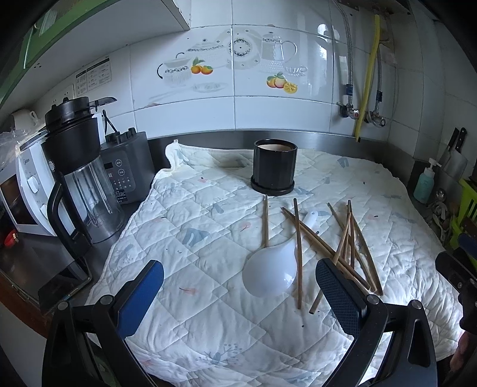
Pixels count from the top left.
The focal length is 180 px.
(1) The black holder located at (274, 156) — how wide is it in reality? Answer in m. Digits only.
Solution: 0.097
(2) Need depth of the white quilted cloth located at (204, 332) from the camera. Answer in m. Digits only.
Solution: 0.180
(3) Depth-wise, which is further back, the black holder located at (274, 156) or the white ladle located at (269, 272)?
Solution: black holder
